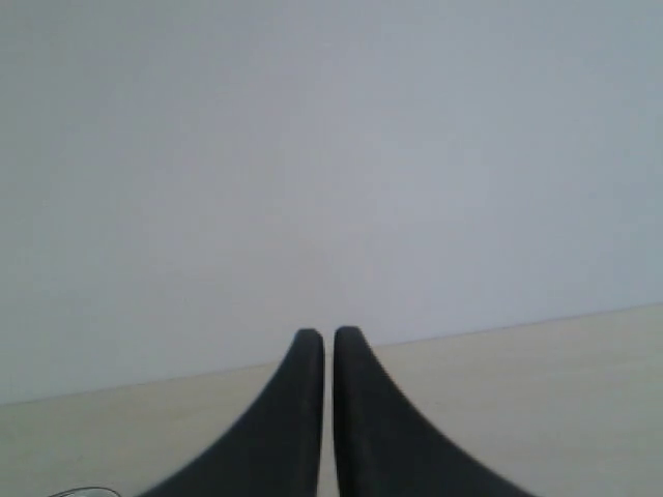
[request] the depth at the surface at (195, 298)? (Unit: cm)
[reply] 72.8
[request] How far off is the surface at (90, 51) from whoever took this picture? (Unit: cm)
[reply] 63.2
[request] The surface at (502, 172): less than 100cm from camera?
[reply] Yes
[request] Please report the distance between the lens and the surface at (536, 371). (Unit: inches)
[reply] 22.6
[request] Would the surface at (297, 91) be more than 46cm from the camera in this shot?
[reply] Yes
